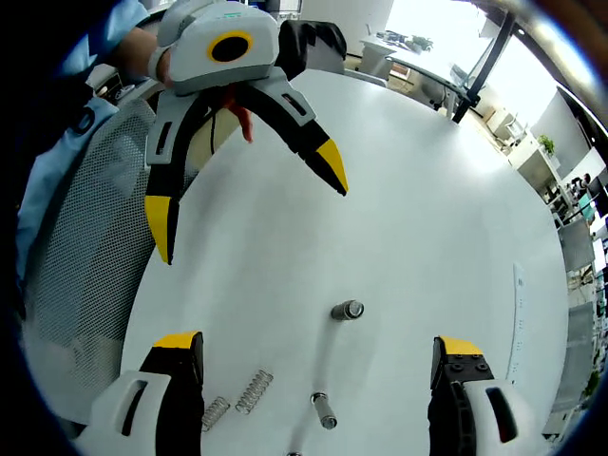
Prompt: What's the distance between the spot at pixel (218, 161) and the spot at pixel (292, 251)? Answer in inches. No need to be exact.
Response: about 7 in

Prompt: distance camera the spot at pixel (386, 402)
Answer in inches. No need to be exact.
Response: about 6 in

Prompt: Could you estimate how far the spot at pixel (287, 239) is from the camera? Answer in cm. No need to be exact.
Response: about 21 cm

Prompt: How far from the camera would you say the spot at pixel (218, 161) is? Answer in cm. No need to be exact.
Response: about 25 cm

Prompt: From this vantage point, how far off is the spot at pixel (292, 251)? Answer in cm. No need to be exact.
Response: about 21 cm

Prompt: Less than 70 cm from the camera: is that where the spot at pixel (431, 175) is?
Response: yes

